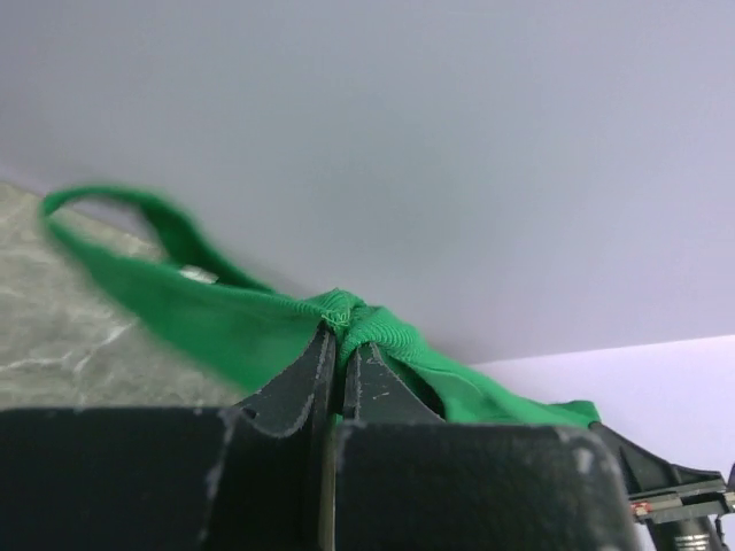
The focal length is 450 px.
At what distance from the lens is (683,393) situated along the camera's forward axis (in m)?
0.795

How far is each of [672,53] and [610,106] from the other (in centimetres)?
4.9

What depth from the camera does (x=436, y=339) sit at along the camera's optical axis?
884 mm

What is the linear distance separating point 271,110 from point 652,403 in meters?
0.847

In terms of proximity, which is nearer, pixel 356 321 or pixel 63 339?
pixel 356 321

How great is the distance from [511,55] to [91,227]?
1.459 feet

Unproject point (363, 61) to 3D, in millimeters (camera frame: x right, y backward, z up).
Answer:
(-2, -301, 146)

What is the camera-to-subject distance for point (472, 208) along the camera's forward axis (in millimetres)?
458

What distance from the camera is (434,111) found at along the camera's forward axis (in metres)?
0.340

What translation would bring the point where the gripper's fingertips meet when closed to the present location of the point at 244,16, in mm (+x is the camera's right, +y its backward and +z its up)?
(-69, -125, 179)

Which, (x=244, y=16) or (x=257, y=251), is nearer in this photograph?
(x=244, y=16)

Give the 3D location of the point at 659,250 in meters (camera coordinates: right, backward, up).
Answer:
(0.348, -0.527, 0.033)

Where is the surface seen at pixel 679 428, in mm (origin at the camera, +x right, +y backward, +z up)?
(552, -782, -265)

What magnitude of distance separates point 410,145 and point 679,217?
303mm

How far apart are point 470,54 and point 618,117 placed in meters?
0.134

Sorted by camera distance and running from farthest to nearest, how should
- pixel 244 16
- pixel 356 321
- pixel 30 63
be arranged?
pixel 30 63, pixel 244 16, pixel 356 321

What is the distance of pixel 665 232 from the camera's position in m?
0.489

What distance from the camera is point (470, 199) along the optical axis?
443 mm

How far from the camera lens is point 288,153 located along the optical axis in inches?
15.32

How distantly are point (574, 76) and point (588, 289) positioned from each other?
1.329 ft

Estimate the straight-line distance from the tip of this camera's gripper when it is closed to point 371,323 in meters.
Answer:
0.009

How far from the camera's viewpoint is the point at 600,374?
0.890m

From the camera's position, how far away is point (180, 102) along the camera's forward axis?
34.1 cm

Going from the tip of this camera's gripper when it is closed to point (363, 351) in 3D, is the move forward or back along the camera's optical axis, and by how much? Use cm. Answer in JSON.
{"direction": "back", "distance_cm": 3.4}

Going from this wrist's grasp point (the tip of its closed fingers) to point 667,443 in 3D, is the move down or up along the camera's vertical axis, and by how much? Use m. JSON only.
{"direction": "down", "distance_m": 0.275}

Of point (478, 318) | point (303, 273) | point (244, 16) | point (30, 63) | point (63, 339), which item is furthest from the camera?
point (478, 318)
